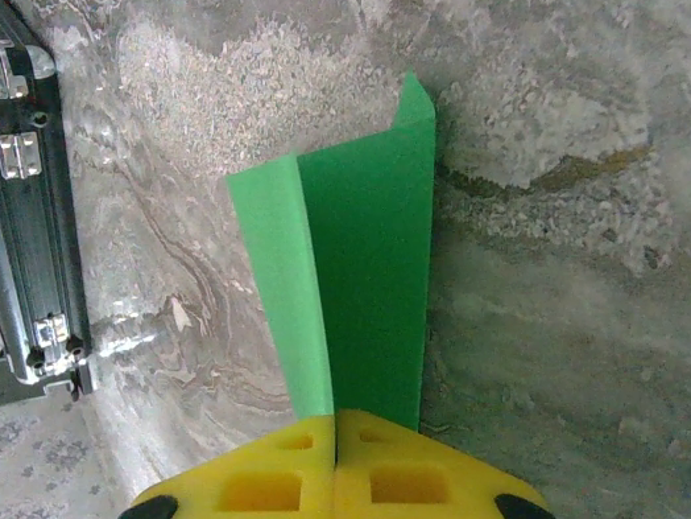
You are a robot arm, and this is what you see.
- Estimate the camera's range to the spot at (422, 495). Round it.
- About 7 cm
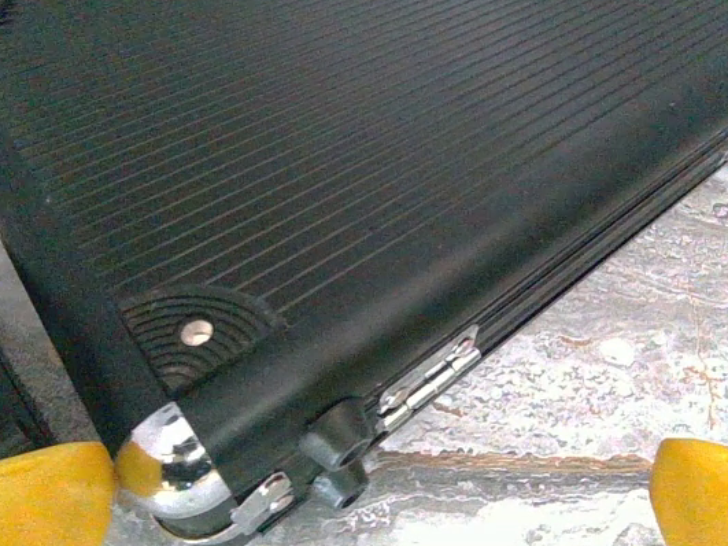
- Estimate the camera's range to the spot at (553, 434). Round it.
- About 16 cm
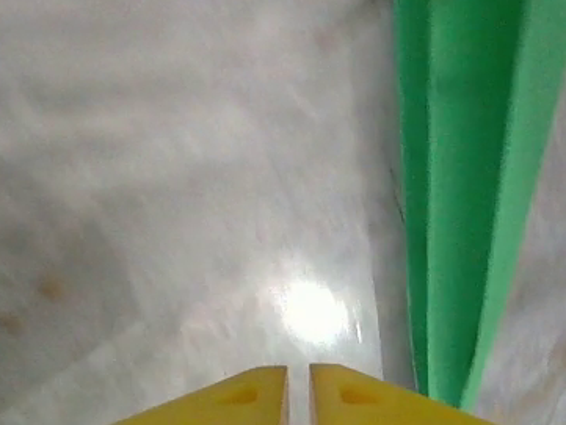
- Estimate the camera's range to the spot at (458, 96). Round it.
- About 12 cm
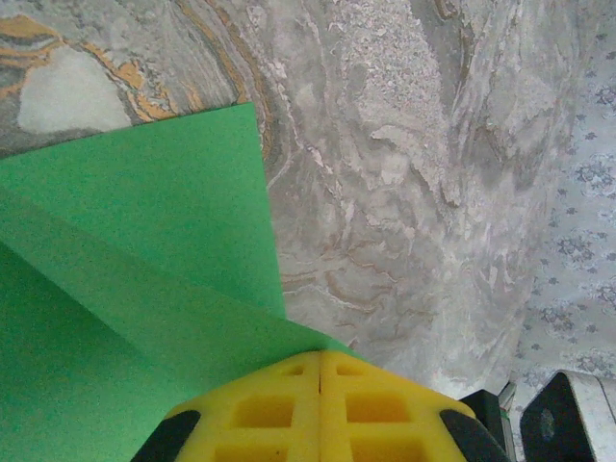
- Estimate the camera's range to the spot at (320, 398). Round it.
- About 7 cm
